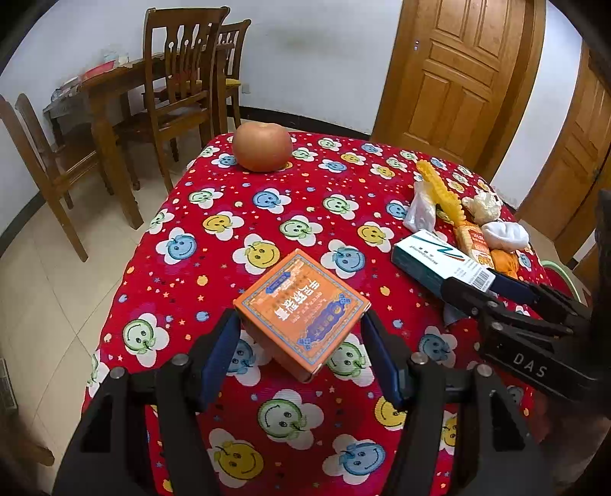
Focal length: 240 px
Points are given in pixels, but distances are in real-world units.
As the crow flies, the point at (191, 291) to the point at (377, 239) is 7 inches.
The camera is separated from the point at (377, 239) by 9 inches.
In this image, the depth of the point at (402, 159) is roughly 14 inches.
The distance between the lens and the point at (434, 232) is 9 inches.
The point at (405, 204) appears at a camera distance of 10 inches.
The distance from the camera to the point at (191, 291) is 6 inches.
When the point at (203, 354) and the point at (327, 177) are compared by distance to the camera, the closer is the point at (203, 354).
The actual distance between the point at (402, 159) and the point at (434, 232) is close to 7 inches.
